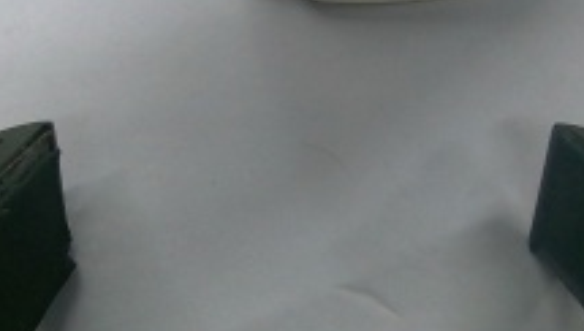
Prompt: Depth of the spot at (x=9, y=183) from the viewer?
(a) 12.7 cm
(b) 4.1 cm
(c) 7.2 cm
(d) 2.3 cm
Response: c

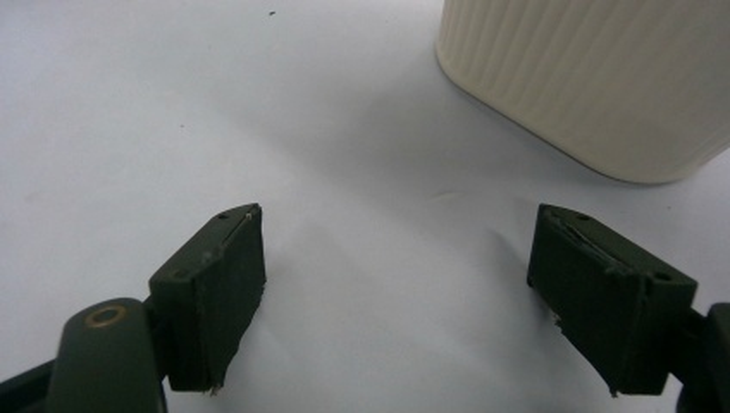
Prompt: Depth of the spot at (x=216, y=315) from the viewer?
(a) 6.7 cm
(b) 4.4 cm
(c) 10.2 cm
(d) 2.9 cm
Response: a

